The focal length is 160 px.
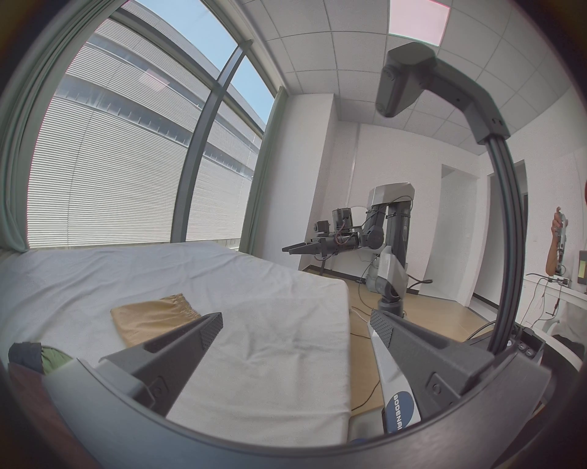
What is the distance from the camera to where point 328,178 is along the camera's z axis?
276.0cm

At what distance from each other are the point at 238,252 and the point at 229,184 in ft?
3.059

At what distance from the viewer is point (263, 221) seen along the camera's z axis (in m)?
2.321

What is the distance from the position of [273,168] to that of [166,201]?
1538 mm

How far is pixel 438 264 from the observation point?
2.226m

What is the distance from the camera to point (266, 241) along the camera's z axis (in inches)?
91.36

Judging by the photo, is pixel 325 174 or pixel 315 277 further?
pixel 325 174

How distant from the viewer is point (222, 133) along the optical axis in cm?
153.0

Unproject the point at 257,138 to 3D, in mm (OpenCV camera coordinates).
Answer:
(-549, -1473, 2149)

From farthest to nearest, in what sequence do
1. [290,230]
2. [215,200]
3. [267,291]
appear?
1. [290,230]
2. [215,200]
3. [267,291]

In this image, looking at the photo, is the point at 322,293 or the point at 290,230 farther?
the point at 290,230

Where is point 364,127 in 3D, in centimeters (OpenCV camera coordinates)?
(140.2, -212.4, 258.6)

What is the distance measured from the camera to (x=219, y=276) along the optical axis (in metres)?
0.833

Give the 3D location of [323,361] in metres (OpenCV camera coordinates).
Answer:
(0.091, 0.384, 0.394)

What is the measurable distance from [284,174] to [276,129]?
0.798 m

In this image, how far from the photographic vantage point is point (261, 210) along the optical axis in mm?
2322

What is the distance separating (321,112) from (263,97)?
3.132ft

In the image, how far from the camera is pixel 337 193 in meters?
2.748

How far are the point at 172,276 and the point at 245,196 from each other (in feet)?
5.631

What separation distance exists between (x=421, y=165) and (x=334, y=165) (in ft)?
5.495

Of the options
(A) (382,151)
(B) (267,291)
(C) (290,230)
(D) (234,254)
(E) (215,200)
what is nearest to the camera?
(B) (267,291)

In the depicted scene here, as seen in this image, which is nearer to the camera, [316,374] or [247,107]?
[316,374]

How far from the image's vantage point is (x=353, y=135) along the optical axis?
2654 mm
